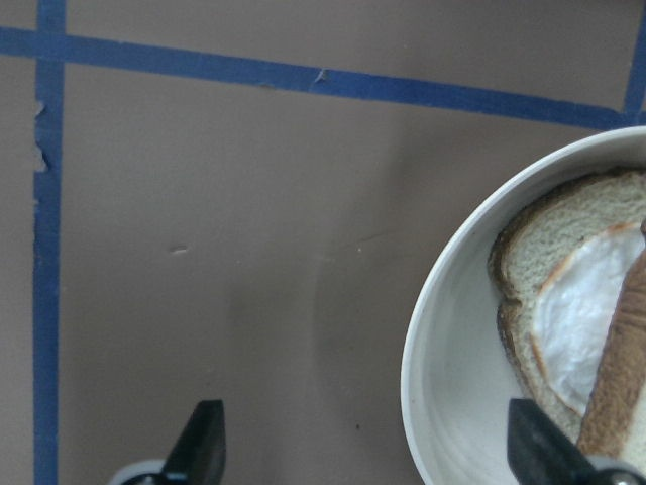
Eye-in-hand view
Is the bread near 596,204 within a radius of 200 millimetres around the gripper fingertips? yes
